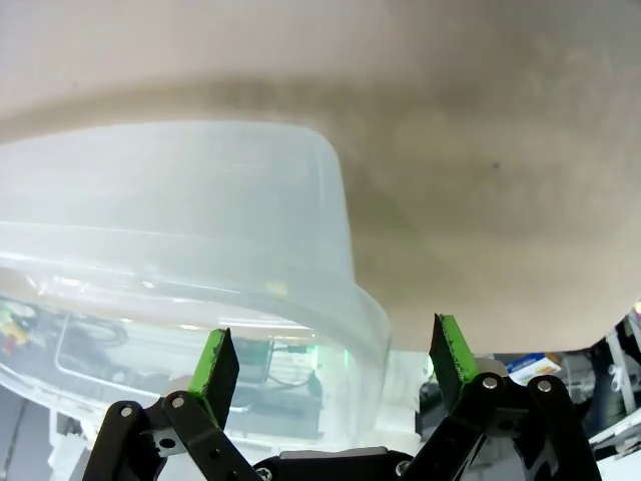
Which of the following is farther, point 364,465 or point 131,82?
point 131,82

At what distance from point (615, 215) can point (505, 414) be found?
0.151 m

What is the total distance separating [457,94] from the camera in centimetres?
12.7

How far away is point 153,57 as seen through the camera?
123mm

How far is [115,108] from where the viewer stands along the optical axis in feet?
0.460

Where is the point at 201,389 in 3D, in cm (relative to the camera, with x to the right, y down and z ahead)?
(-3.7, 4.4, 10.3)

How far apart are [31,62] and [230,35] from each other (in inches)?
4.20

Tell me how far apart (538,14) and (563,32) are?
13mm

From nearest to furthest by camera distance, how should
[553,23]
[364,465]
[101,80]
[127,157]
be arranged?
1. [364,465]
2. [553,23]
3. [101,80]
4. [127,157]

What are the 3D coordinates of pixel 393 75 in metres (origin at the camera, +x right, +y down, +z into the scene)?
(0.027, -0.065, 0.125)

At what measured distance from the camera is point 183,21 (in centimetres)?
11.2

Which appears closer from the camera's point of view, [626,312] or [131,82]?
[131,82]

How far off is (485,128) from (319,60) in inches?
2.86

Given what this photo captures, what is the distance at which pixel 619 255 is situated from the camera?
17.9 centimetres

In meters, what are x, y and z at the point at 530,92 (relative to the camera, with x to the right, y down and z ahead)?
(0.084, -0.062, 0.120)

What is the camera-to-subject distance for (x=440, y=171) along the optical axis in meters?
0.154

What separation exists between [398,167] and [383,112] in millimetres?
28

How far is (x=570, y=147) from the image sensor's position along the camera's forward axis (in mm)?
134

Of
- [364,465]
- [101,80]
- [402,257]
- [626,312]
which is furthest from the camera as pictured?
[626,312]

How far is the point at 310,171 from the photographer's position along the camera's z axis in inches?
6.28

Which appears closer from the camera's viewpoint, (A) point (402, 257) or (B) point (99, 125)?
(B) point (99, 125)

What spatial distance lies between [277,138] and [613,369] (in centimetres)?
146.1

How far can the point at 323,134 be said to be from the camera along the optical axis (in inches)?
5.76
